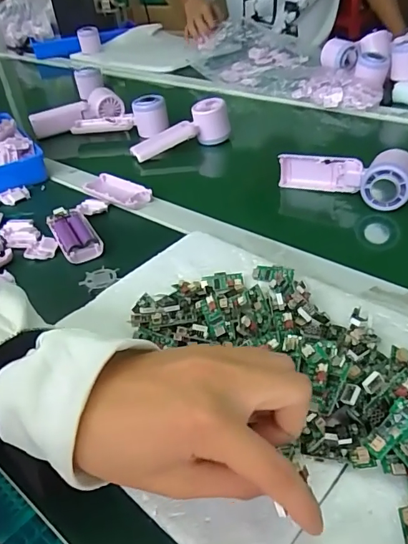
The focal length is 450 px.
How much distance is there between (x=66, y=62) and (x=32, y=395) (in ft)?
4.088

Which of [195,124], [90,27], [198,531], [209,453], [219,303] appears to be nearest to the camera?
[209,453]

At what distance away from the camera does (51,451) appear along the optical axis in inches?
8.72

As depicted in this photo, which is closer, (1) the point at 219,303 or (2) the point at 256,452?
(2) the point at 256,452

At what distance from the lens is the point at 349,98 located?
0.776 metres

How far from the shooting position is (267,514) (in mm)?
255

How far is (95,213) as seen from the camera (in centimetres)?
58.0

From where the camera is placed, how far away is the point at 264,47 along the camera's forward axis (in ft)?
3.537

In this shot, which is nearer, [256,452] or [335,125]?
[256,452]

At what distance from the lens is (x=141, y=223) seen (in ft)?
1.887

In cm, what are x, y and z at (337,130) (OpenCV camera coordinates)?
(24.5, -25.8, 84.0)

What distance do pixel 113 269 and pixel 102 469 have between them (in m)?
0.291

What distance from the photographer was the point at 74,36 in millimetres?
1282

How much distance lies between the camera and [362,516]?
0.250 metres

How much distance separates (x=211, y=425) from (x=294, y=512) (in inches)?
2.62

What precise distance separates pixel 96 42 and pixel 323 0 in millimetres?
631

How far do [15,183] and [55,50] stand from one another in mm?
867

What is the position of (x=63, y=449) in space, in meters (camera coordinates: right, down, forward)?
(-0.070, 0.089, 0.219)

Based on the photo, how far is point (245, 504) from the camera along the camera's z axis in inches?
10.25

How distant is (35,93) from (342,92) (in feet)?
3.397

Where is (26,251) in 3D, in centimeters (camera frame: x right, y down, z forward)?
(-20.5, -2.3, 52.6)

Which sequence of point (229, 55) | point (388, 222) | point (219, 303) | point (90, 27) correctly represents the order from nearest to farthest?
point (219, 303)
point (388, 222)
point (229, 55)
point (90, 27)

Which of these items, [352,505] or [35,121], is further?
[35,121]
